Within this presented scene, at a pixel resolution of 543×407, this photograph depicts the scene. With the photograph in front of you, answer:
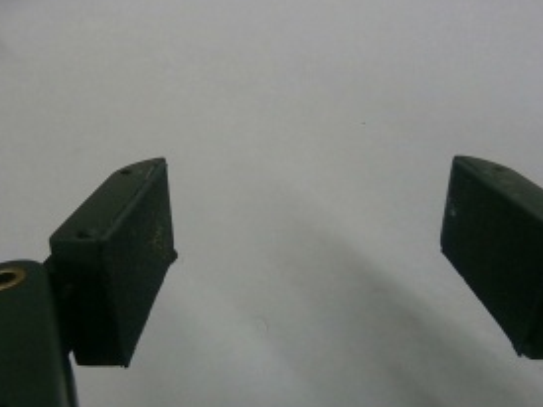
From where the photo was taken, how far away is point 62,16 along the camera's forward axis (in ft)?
0.887

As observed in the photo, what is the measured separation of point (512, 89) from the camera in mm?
165

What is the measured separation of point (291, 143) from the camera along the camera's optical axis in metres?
0.171

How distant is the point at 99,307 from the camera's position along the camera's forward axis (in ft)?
0.242

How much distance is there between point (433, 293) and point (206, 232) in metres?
0.079

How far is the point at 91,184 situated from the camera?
7.21 inches

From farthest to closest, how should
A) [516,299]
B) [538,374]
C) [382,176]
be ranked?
[382,176]
[538,374]
[516,299]

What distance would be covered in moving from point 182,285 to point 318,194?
5.7 cm

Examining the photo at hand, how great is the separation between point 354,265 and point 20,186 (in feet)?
0.499

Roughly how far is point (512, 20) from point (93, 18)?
229 mm

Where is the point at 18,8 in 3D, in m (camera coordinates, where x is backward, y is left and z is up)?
(-0.289, 0.172, 0.132)

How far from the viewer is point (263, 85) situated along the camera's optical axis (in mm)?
193

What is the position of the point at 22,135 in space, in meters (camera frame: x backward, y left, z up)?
(-0.213, 0.124, 0.034)

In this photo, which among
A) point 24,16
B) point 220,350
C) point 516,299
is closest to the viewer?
point 516,299

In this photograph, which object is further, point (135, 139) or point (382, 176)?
point (135, 139)

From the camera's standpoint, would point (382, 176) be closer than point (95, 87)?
Yes

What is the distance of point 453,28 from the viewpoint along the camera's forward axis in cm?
18.9

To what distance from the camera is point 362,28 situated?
199 mm

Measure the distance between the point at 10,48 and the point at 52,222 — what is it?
0.501 feet

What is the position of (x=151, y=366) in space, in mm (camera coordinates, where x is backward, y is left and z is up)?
(-133, 37, -50)

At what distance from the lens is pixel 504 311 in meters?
0.085

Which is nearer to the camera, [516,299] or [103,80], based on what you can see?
[516,299]

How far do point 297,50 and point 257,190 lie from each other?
80mm
